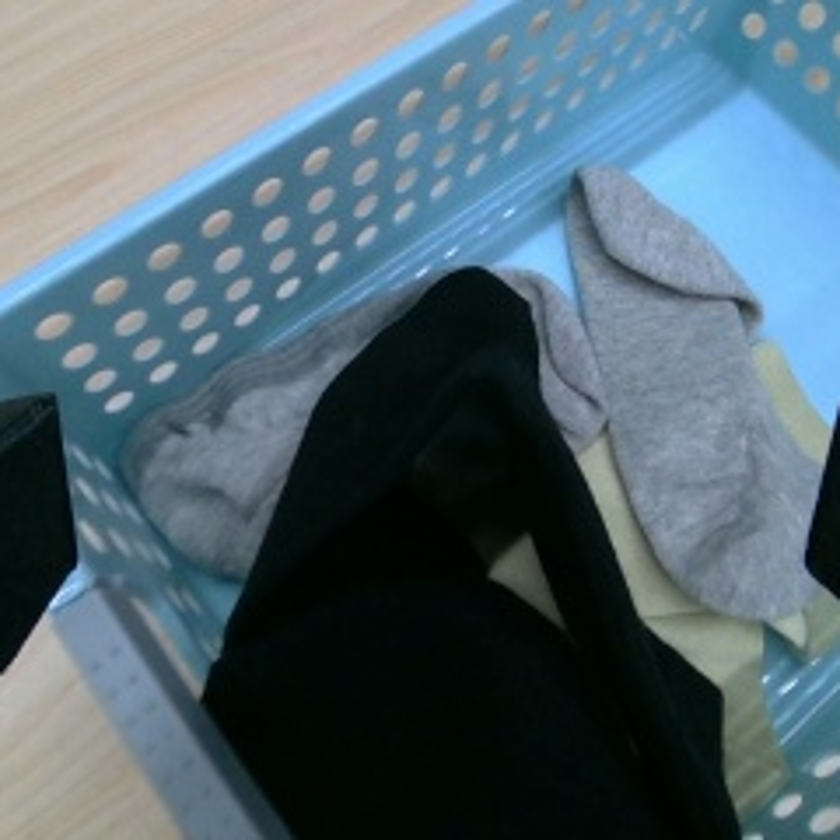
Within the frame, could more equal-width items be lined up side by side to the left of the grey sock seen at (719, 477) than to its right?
Yes
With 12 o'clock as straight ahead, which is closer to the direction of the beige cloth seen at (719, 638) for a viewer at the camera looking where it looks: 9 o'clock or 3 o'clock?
3 o'clock
